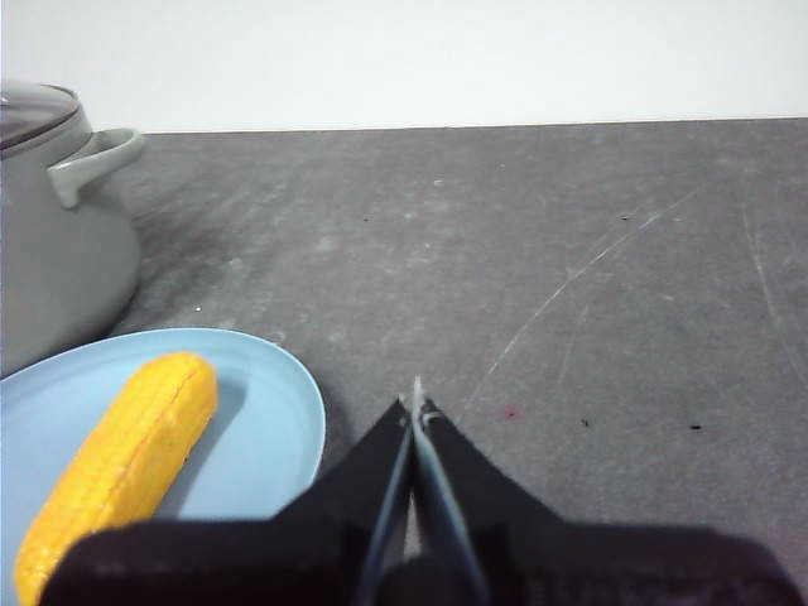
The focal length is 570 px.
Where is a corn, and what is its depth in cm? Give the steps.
Position in the image: (126, 467)
Opposite edges: (75, 457), (154, 511)
Apparent size = √((154 − 75)² + (511 − 457)²) = 96 px
Actual size ≈ 4.0 cm
Depth = focal length × actual size ÷ apparent size = 570 × 4.0 ÷ 96 = 23.8 cm
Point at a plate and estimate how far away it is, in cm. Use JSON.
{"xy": [259, 436], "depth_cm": 29.3}
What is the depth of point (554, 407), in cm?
30.3
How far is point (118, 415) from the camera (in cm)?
25.8
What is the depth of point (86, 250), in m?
0.338
